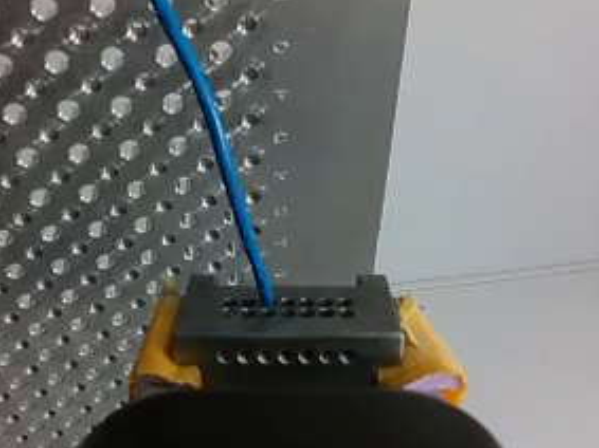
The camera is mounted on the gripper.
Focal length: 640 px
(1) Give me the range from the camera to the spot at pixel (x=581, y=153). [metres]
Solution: 1.175 metres.
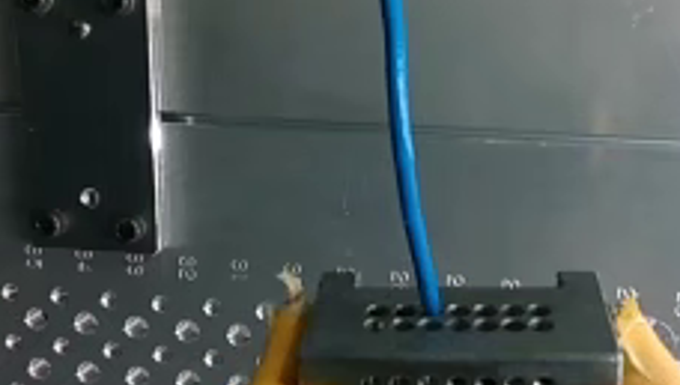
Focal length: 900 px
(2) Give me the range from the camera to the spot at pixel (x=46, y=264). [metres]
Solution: 0.355 metres.
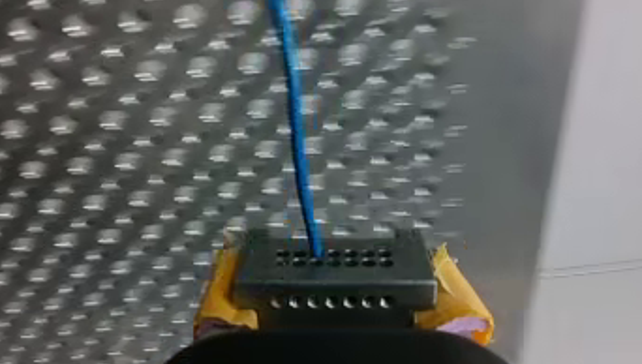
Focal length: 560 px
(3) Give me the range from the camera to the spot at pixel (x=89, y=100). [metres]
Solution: 0.227 metres.
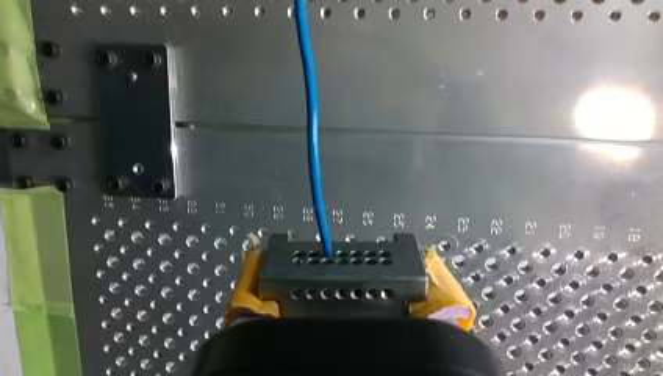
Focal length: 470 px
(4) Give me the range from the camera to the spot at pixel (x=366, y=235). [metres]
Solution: 0.308 metres.
